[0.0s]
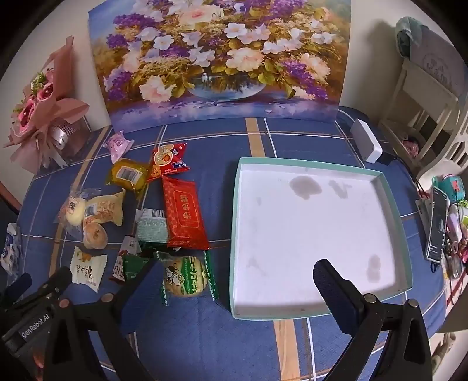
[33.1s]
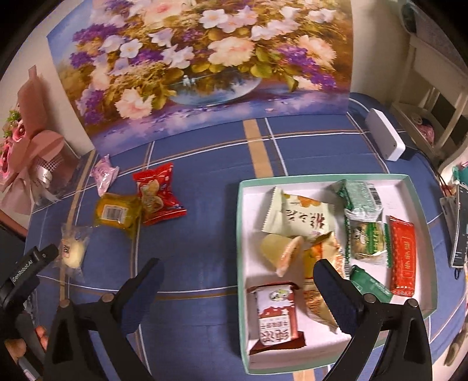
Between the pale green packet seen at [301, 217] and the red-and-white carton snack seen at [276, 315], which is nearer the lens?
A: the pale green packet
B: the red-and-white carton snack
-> B
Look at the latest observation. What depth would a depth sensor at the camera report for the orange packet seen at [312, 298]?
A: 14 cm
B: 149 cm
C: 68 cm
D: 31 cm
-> A
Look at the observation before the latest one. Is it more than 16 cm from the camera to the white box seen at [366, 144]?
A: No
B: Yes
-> B
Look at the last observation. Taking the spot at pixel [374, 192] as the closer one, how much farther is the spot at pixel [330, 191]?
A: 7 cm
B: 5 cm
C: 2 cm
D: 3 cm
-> B
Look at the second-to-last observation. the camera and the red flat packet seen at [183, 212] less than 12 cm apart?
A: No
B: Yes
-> A
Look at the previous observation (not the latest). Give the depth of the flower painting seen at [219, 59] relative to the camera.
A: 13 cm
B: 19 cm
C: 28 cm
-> C
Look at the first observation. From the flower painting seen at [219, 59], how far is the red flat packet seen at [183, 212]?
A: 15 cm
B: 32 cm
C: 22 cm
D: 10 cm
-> B
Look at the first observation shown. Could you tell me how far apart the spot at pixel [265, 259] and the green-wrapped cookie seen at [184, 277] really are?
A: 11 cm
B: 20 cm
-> A
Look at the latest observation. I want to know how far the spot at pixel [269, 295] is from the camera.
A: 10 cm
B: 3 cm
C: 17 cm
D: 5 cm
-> C
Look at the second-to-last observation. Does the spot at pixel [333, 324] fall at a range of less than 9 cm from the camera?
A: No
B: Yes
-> A
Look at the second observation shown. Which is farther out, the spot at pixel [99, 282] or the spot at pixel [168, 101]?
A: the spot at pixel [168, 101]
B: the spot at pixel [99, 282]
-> A
